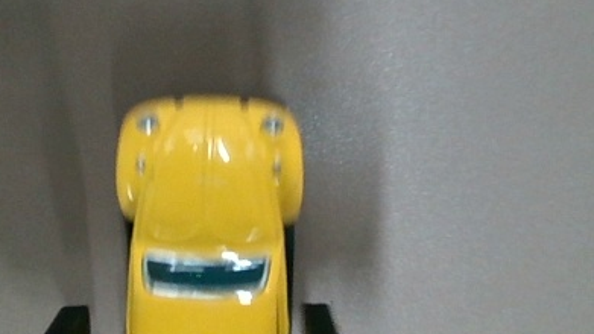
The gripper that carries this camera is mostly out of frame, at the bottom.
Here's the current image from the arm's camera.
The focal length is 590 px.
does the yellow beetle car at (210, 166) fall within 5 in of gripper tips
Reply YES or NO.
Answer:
YES
